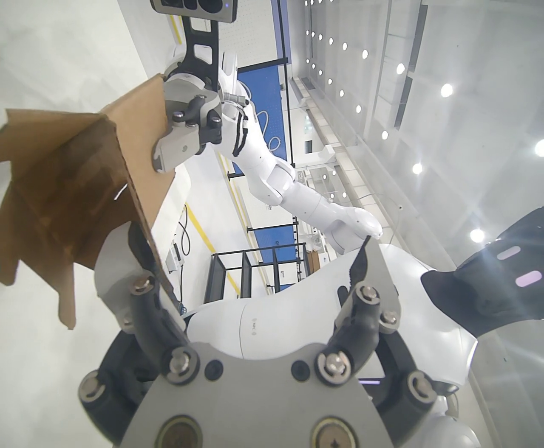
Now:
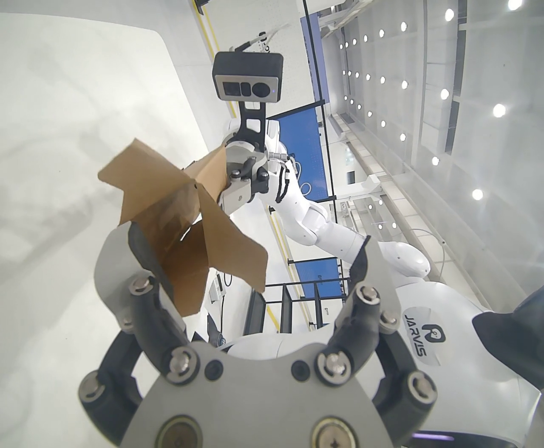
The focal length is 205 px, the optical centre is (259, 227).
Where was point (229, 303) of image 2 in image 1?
[188, 272]
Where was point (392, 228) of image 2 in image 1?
[342, 198]
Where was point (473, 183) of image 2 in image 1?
[415, 157]
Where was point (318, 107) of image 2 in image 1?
[281, 67]
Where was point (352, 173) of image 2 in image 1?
[310, 142]
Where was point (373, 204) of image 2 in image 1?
[327, 174]
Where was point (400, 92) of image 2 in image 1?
[360, 62]
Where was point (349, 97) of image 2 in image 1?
[311, 60]
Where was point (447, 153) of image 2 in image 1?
[396, 128]
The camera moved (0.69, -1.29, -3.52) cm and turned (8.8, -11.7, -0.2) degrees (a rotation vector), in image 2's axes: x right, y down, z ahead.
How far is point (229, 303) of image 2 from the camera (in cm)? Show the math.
Same point in image 1: (188, 272)
Lens distortion: small
With the camera's turn undone = (188, 272) rotated by (-8.8, 11.7, 0.2) degrees = (230, 303)
Parallax in x = 230 - 229 = 1 px, too small to triangulate
Depth ≈ 188.0 cm
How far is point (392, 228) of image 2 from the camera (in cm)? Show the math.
Same point in image 1: (342, 198)
Lens distortion: small
With the camera's turn undone = (342, 198) rotated by (-8.8, 11.7, 0.2) degrees = (395, 229)
Parallax in x = 395 - 392 = 3 px, too small to triangulate
Depth ≈ 545.0 cm
